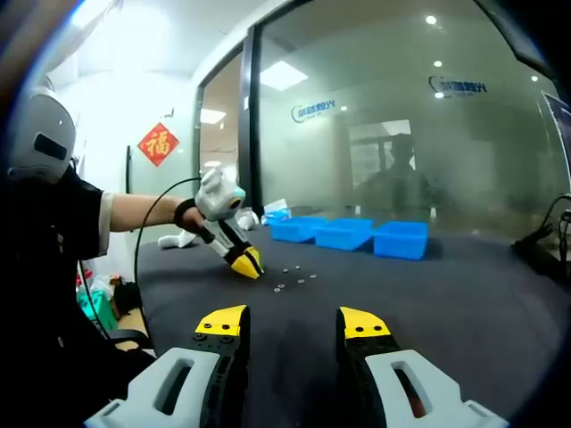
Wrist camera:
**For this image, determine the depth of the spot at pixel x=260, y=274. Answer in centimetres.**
I'd say 32.6cm.

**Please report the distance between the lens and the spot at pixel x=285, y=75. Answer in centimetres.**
The spot at pixel x=285, y=75 sits about 81.3cm away.

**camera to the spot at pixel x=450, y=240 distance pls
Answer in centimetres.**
The depth is 40.4cm.

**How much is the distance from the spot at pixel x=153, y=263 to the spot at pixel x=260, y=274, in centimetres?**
30.5cm or so.

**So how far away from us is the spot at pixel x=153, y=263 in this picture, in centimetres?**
Maybe 37.6cm.

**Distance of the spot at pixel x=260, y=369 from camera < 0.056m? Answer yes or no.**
No

